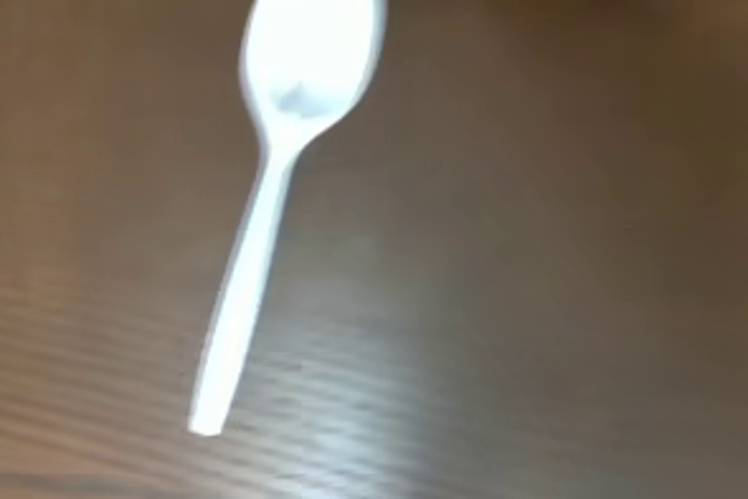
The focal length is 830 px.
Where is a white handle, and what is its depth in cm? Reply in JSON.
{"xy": [259, 229], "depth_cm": 26.6}
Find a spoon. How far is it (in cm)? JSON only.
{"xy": [315, 26], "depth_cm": 23.8}
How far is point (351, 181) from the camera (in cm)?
25.9
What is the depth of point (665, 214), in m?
0.249
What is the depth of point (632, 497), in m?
0.272
